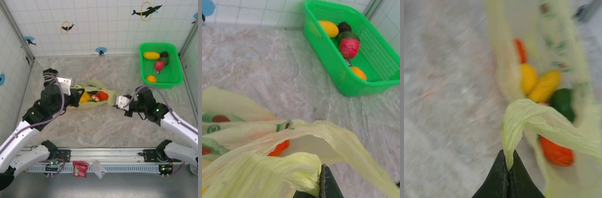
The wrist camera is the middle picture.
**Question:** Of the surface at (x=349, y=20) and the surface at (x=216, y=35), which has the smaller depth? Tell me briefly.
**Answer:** That's the surface at (x=216, y=35).

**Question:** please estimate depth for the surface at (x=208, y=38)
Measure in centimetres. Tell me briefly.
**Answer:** Roughly 54.7 cm from the viewpoint.

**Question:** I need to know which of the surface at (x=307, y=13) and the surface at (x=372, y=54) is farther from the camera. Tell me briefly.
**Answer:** I think the surface at (x=372, y=54).

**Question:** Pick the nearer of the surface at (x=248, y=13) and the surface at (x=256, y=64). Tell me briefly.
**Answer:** The surface at (x=256, y=64) is closest.

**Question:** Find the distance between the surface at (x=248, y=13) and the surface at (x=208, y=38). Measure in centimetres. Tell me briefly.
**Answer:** It comes to 16.7 cm.

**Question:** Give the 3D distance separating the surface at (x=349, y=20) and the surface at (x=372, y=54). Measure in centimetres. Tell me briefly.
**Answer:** My estimate is 16.5 cm.

